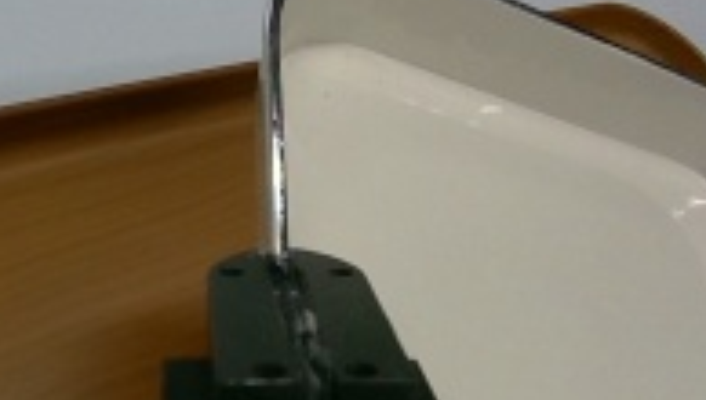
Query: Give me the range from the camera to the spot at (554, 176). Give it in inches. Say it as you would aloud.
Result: seven inches
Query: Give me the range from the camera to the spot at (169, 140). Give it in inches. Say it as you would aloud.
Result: eight inches
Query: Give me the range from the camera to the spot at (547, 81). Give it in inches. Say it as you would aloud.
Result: seven inches
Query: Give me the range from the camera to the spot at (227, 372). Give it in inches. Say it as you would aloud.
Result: three inches
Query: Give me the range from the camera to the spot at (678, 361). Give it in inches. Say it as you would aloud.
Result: seven inches
